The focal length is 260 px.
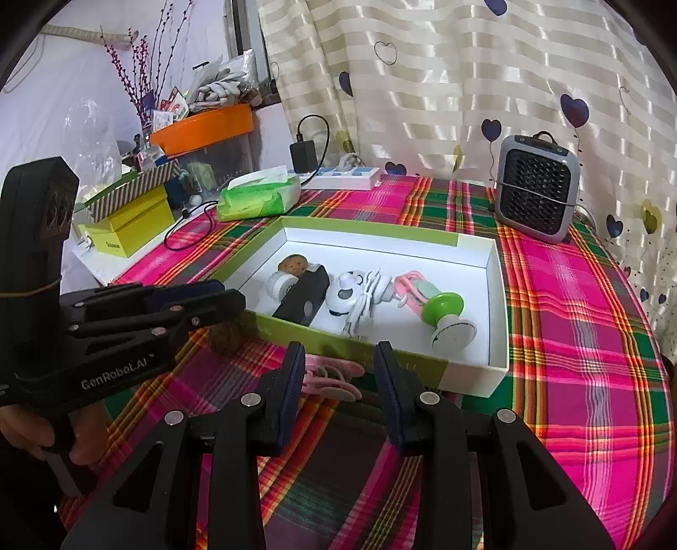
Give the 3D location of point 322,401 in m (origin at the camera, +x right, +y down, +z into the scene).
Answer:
(-0.010, 0.076, 0.157)

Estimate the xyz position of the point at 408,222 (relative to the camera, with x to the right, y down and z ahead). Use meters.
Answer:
(0.095, -0.083, 0.334)

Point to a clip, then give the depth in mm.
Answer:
(331, 378), 151 mm

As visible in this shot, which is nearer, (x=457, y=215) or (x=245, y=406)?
(x=245, y=406)

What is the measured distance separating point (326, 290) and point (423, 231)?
0.361 ft

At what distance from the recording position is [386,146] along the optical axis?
0.475 m

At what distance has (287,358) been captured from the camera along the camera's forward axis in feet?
0.340

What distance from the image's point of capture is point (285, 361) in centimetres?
10.1

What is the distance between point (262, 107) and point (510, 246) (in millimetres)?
639

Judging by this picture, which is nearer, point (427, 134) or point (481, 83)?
point (481, 83)

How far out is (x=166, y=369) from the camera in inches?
3.66

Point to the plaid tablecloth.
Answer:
(593, 338)

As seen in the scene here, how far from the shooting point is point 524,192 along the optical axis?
0.846 feet

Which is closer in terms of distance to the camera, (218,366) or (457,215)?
(218,366)

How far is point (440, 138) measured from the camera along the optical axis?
0.417 meters

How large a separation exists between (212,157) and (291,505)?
2.080 ft

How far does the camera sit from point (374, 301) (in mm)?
206

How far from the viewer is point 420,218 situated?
1.115 ft

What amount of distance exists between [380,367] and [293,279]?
0.451 feet
